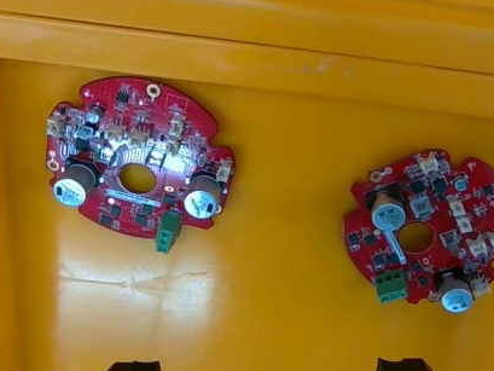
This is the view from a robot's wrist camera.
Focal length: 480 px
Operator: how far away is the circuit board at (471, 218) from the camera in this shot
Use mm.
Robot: 243mm
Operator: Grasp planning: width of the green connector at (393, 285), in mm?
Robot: 17mm
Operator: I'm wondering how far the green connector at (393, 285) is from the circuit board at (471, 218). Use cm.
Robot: 5.5cm
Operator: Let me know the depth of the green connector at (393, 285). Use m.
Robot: 0.257m
